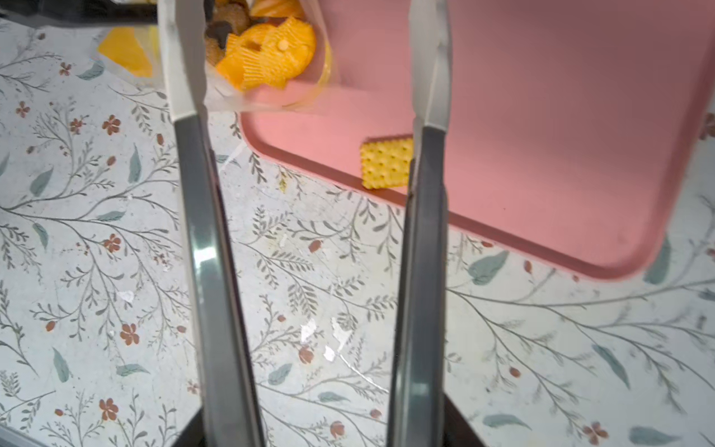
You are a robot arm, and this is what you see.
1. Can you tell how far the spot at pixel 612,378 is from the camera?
27.7 cm.
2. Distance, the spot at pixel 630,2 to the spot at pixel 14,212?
51.9 cm.
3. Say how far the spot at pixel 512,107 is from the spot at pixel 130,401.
37.5 cm.
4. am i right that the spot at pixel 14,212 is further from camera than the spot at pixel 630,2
Yep.
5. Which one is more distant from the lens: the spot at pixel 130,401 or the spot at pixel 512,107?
The spot at pixel 130,401.
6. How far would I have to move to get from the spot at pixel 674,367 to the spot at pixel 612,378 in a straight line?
3.9 cm.
